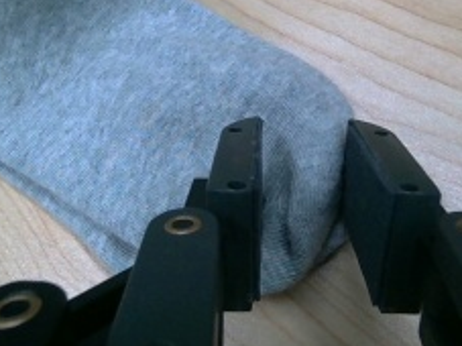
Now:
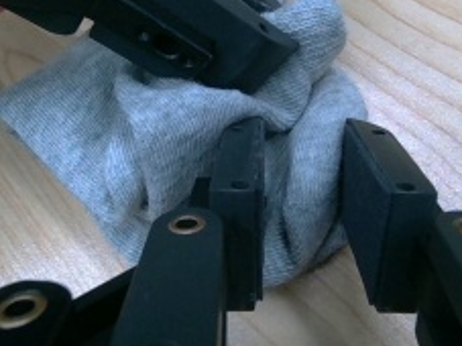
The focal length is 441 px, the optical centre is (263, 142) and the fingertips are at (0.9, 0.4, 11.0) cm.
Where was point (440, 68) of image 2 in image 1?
[321, 25]
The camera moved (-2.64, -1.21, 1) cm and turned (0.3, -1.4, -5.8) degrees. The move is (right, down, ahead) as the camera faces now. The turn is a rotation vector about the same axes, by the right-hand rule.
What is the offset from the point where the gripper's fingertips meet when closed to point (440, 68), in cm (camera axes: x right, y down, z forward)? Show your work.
Same point in image 1: (321, 25)
Lens distortion: small
Corrected for the turn = (321, 25) rotated by (-0.3, 1.4, 5.8) degrees = (343, 34)
Disparity in x = 343 - 440 = -97 px
Pixels from centre = 343 - 263 = 80 px
Depth = (focal length · move right - pixels from centre · move ahead) / disparity = (441 · (-2.64) - 80 · 1) / (-97) = (-1164.24 - 80) / (-97) = -1244.24 / (-97) = 12.8 cm
Right of the camera = (x - centre x) · depth / focal length = (440 - 263) · 12.8 / 441 = 5.1 cm
Down from the camera = (y - centre y) · depth / focal length = (68 - 142) · 12.8 / 441 = -2.1 cm
From the fingertips = (right, down, depth) - fingertips = (5.1, -2.1, 12.8) - (0.9, 0.4, 11.0) = (4.2, -2.5, 1.8) cm
Is that point where the fingertips would close? no
